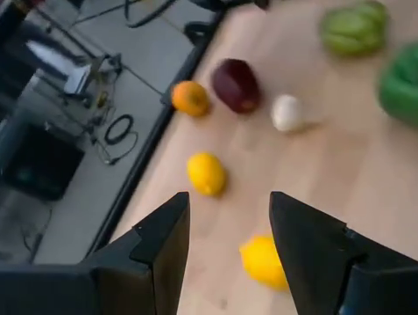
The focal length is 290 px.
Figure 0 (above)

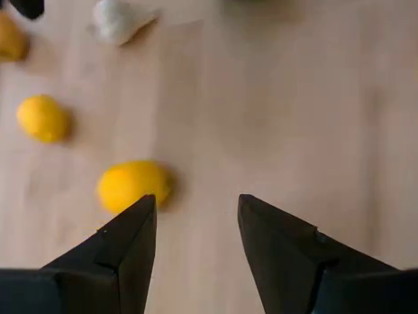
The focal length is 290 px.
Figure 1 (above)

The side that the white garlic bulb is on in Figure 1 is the left.
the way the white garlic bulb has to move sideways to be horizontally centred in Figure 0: left.
